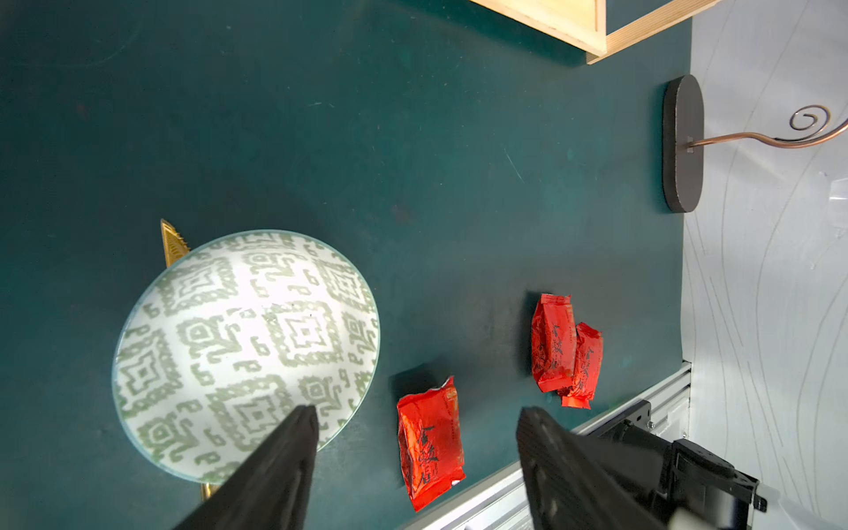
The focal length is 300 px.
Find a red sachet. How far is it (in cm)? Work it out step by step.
Pixel: (428, 413)
Edges: (424, 392), (436, 498)
Size in the image = √((436 - 424)² + (498 - 392)²) = 107 px
Actual size ≈ 9.0 cm
Depth = focal length · actual size / size in the image = 300 · 9.0 / 107 = 25.2 cm
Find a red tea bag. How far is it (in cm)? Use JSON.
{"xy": [578, 392], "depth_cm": 35.1}
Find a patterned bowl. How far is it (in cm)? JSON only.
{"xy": [251, 332], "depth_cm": 18.3}
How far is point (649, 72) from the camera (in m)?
0.465
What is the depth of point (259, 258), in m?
0.167
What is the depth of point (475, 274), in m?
0.291
